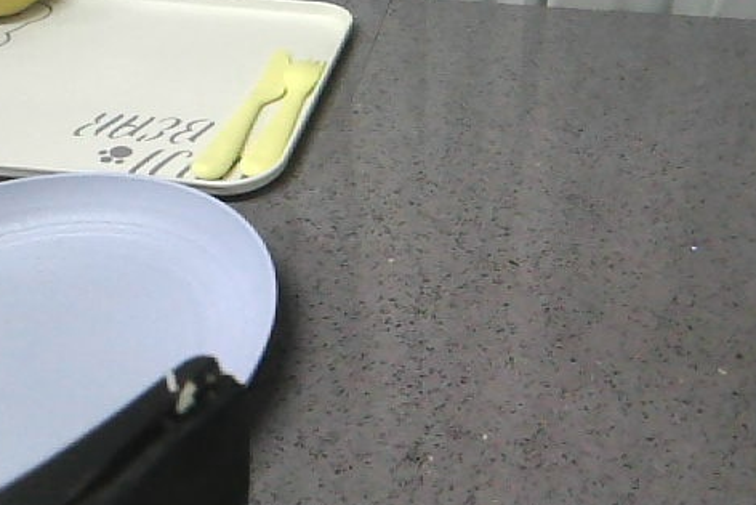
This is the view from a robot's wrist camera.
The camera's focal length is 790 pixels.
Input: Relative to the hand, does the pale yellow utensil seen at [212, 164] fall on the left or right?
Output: For the pale yellow utensil seen at [212, 164], it's left.
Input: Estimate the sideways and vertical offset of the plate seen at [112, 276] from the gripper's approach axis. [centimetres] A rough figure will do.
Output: The alignment correction needed for the plate seen at [112, 276] in the end effector's frame is 20 cm left and 11 cm down.
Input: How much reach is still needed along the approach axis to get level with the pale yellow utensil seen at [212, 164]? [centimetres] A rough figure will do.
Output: The pale yellow utensil seen at [212, 164]: 36 cm.
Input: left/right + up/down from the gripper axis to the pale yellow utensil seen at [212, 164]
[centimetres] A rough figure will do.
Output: To line the gripper up with the pale yellow utensil seen at [212, 164] in its own frame, it should move 17 cm left and 9 cm down.
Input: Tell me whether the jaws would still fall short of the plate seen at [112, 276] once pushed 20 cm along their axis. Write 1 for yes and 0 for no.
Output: 1
